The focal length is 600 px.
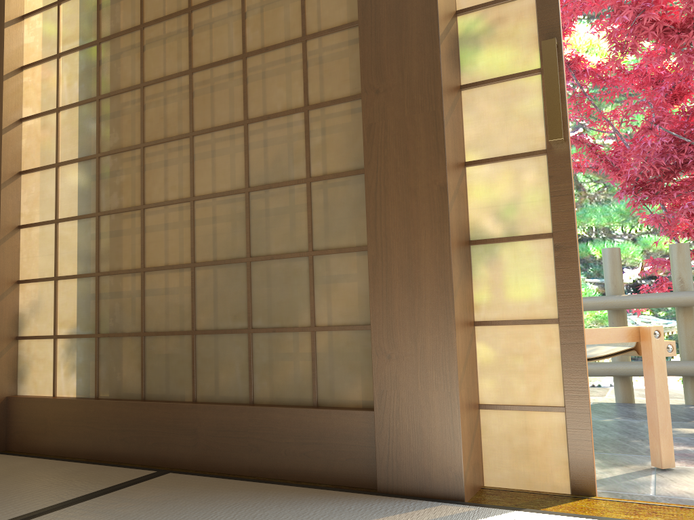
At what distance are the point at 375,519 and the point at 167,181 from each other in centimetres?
148

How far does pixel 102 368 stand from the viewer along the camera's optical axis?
2417 mm

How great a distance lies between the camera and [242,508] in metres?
1.62

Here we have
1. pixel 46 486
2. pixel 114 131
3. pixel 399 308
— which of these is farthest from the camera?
pixel 114 131

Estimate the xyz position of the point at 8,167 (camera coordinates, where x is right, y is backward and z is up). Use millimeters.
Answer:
(-1521, -2700, 416)

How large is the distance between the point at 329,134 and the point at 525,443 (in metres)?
1.15

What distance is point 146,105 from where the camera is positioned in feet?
7.92

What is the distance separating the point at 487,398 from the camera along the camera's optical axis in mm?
1811

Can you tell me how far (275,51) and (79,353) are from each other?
145 cm

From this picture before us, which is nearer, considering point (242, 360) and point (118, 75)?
point (242, 360)

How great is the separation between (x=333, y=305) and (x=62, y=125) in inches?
61.9

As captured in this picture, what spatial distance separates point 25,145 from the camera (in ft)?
9.03

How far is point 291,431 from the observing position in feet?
6.35

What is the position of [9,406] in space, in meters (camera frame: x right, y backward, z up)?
(-1.46, -2.60, -0.63)

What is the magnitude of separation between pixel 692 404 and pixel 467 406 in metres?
2.79

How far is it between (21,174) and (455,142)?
2.04 m

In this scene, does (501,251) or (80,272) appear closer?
(501,251)

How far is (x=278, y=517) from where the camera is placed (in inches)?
60.3

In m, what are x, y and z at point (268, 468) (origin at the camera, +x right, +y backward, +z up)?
(-0.26, -1.96, -0.68)

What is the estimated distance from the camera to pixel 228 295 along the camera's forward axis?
215 cm

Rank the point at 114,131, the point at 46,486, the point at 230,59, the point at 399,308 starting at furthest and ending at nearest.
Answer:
the point at 114,131 > the point at 230,59 > the point at 46,486 > the point at 399,308

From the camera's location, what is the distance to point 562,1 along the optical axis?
392 centimetres

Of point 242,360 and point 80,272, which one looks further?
point 80,272
